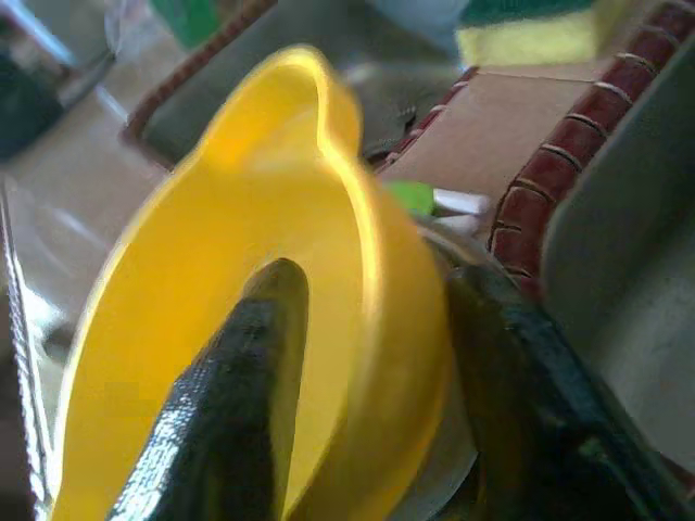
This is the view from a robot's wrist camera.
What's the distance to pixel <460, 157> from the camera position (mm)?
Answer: 195 millimeters
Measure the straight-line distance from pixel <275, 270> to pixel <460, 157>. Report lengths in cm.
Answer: 12.8 centimeters
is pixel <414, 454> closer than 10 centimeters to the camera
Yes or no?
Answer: Yes
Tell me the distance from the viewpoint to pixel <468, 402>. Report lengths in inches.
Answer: 3.3 inches
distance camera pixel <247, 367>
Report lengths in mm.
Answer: 65 millimeters
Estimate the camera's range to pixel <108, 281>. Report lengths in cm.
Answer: 15.1 centimeters
